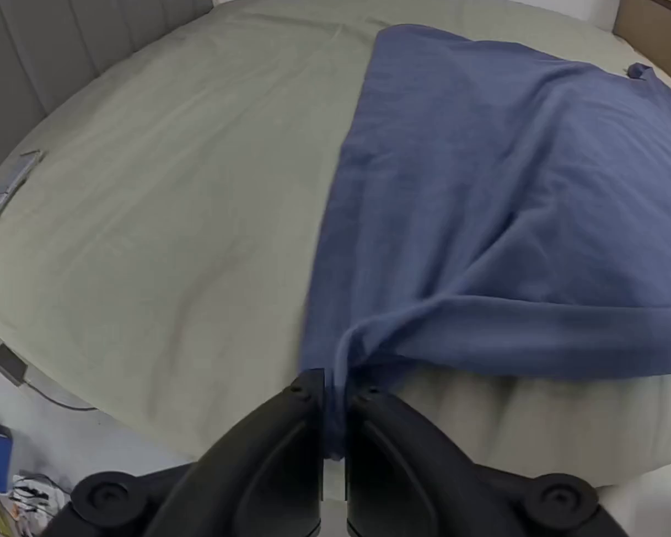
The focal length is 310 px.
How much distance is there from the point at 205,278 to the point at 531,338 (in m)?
0.166

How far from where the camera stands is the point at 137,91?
1.161 feet

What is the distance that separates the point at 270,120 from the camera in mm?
250

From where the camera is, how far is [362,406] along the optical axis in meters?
0.085

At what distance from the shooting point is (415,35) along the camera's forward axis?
0.346 m

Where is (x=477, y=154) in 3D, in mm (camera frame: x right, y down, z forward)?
(103, -80, 200)

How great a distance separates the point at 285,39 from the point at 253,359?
1.529ft

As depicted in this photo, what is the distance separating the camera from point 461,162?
0.196 m

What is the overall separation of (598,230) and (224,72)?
0.430 metres

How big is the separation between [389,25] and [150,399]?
1.812ft

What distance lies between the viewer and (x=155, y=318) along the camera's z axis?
0.496ft

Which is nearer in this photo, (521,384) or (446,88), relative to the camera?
(521,384)

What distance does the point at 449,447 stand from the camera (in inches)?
2.58

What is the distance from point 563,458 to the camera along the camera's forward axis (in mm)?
101

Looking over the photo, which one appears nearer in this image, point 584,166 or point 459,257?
point 459,257

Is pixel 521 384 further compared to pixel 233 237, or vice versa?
pixel 233 237

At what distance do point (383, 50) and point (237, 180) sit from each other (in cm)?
27.4

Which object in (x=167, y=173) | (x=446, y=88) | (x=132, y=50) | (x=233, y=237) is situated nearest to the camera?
(x=233, y=237)

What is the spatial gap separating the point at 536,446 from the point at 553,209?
5.45 inches

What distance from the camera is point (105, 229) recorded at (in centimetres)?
19.3

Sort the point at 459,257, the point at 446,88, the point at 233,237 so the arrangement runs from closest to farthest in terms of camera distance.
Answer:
the point at 459,257, the point at 233,237, the point at 446,88

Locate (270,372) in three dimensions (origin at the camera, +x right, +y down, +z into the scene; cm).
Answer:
(-2.9, 4.7, 13.4)

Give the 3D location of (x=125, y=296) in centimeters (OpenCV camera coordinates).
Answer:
(-12.4, 2.0, 16.0)
